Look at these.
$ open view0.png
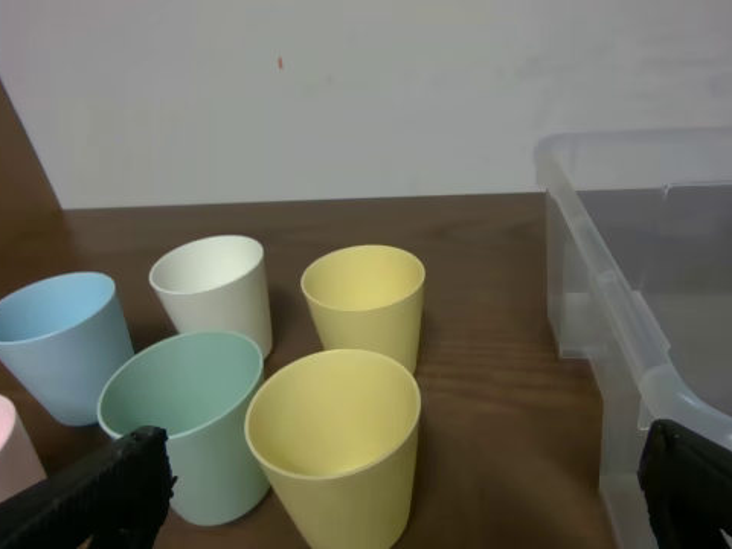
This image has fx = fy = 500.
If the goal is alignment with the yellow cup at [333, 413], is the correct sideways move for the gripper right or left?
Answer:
Left
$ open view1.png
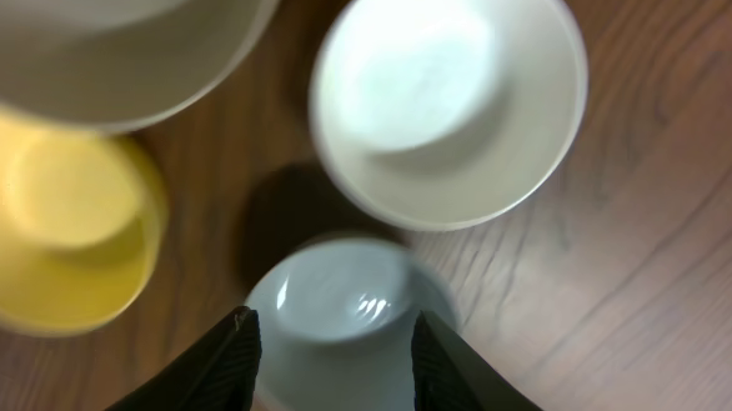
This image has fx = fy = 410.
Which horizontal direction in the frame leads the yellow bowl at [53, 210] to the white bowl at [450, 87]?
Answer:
Right
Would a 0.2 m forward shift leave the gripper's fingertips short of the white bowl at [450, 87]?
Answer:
No
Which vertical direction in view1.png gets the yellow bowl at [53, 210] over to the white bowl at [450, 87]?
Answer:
Up
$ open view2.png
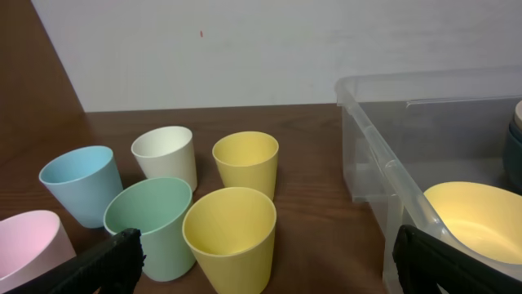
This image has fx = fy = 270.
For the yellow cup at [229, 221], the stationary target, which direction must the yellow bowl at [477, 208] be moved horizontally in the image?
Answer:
Left
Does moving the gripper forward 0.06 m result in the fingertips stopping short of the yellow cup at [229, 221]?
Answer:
Yes
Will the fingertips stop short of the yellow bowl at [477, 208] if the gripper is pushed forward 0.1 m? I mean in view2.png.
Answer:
Yes
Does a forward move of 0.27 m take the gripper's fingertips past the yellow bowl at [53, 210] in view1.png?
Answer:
Yes
